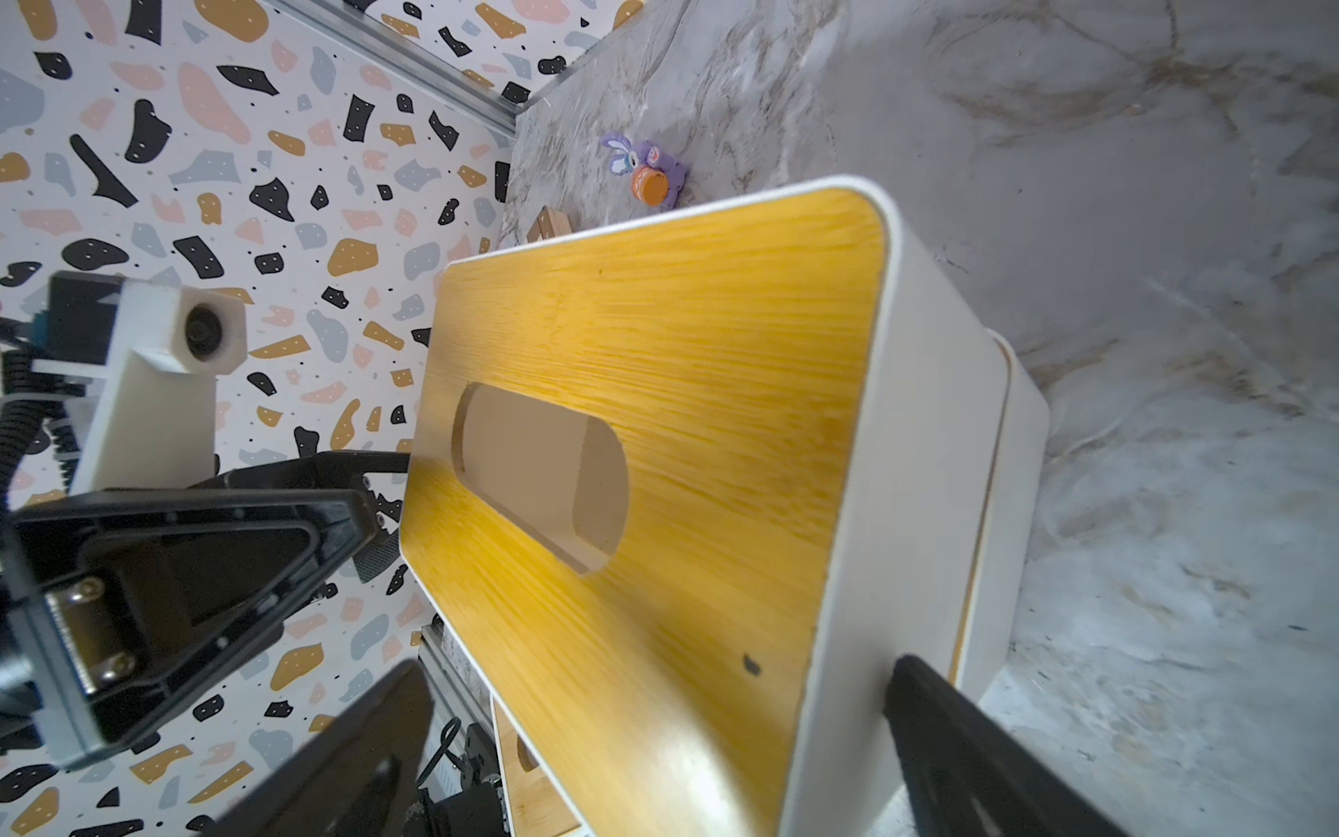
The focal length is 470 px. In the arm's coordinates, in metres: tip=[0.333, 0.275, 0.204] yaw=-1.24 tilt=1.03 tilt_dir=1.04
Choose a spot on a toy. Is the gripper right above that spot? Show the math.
Toy: pixel (648, 174)
Where the gripper would land: (662, 683)
Offset right in the picture: about -0.162 m
Offset up in the picture: about 0.286 m
Picture right, in the arm's axes = (cos(yaw), sin(yaw)) = (cos(-1.24), sin(-1.24)) = (0.325, -0.946)
Picture up, in the arm's axes = (-sin(yaw), cos(yaw)) = (0.946, 0.325)
Move = offset right * picture right + offset up * picture up = -0.162 * (0.325, -0.946) + 0.286 * (0.946, 0.325) = (0.218, 0.246) m
New position = tip + move = (0.333, 0.275) + (0.218, 0.246) = (0.551, 0.521) m
Length of the move = sqrt(0.218^2 + 0.246^2) = 0.329 m
Lined up (within 0.02 m)? 0.329 >= 0.02, so no
